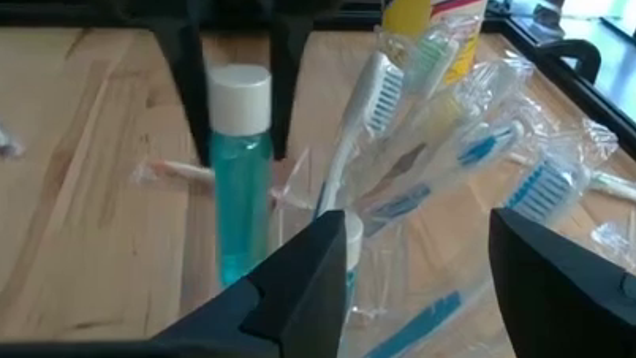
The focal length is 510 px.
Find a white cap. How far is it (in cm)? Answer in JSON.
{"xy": [238, 81], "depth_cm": 18.1}
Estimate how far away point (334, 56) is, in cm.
60.9
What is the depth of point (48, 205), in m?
0.36
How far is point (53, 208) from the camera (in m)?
0.35
